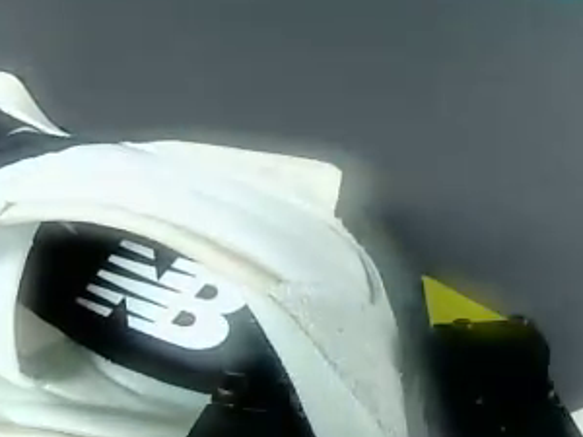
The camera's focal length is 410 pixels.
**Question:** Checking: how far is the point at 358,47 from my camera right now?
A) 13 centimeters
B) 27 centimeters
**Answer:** B)

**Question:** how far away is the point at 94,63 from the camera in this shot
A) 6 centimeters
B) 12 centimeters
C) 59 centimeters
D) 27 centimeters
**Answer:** D)

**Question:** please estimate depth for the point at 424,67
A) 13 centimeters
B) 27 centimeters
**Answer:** B)

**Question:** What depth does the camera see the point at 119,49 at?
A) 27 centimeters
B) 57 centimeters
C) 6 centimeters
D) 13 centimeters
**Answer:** A)

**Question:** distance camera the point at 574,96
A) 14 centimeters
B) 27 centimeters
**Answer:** B)

